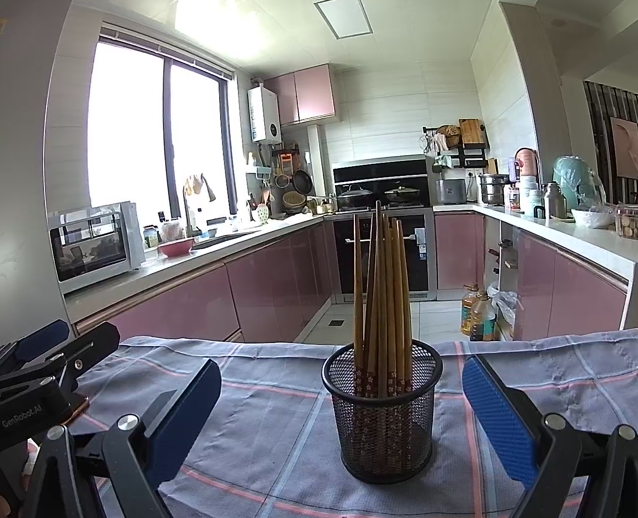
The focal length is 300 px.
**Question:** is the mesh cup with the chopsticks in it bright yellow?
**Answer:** No, the mesh cup is black.

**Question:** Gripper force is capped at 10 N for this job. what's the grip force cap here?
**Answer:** The gripper force is capped at 10 N.

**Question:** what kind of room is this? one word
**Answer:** Kitchen

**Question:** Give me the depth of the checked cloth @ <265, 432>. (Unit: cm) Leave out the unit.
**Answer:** 27

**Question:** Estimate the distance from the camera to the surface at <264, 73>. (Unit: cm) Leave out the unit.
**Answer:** 252

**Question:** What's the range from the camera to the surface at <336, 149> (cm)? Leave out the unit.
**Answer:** 291

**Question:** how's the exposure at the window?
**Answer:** Overexposed, blown out to white

